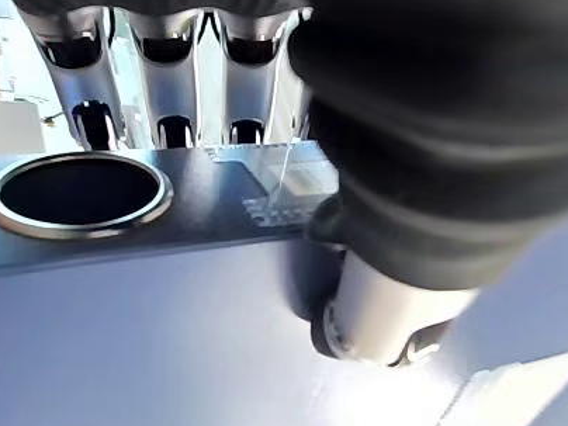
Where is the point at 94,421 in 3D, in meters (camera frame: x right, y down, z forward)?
(-0.049, 0.054, 0.103)

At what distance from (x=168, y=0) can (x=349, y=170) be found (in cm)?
4.4

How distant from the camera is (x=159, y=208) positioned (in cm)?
9.3

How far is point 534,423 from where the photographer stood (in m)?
0.224

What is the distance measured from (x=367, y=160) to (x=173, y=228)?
4.5 cm

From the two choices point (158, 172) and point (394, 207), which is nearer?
point (394, 207)

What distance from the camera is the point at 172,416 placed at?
11.5 centimetres

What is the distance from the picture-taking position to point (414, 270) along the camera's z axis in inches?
2.97

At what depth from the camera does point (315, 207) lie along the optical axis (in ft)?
0.339

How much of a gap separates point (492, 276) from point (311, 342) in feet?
0.155

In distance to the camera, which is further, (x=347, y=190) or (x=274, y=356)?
(x=274, y=356)

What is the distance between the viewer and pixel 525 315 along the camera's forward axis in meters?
0.150

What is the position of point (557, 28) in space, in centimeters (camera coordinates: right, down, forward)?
(2.6, -1.8, 4.6)

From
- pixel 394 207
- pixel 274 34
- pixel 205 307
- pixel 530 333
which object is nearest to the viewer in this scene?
pixel 394 207

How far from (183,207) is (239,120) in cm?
6.3

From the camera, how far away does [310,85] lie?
0.210 ft

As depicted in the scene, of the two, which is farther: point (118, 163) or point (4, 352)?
point (118, 163)

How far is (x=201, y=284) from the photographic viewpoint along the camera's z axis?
92 millimetres

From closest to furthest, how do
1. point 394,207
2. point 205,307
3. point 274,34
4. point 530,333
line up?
1. point 394,207
2. point 205,307
3. point 274,34
4. point 530,333

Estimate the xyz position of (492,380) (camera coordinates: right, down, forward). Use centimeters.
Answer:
(7.7, 6.3, 16.8)

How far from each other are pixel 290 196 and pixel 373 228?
0.035 metres

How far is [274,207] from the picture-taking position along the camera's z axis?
0.102m

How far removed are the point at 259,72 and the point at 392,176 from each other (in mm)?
83
